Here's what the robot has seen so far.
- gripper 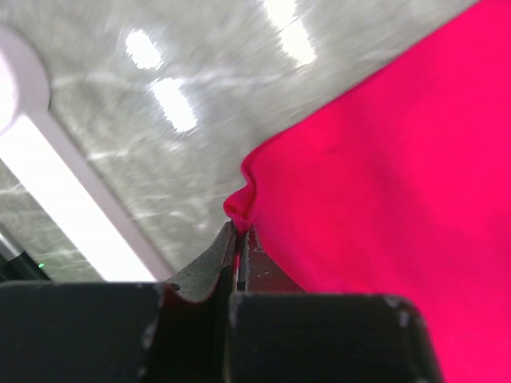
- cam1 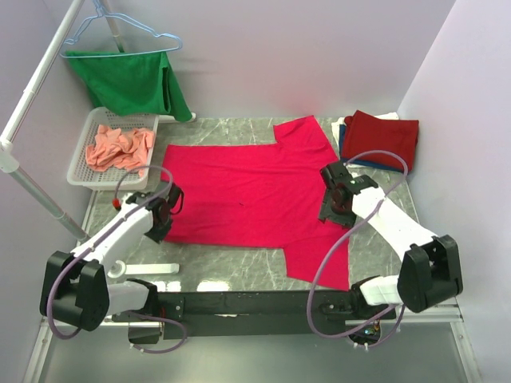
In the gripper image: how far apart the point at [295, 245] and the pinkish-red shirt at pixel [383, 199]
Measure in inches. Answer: 2.5
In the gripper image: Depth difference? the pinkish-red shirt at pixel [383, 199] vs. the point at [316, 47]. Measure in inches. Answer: 1.1
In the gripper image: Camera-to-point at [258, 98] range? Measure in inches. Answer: 7.0
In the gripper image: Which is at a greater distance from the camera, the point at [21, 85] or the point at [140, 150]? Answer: point at [140, 150]
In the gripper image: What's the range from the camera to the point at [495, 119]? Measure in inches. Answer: 6.9
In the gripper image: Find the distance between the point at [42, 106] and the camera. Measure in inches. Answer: 6.7
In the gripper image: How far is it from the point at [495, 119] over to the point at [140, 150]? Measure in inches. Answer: 8.1
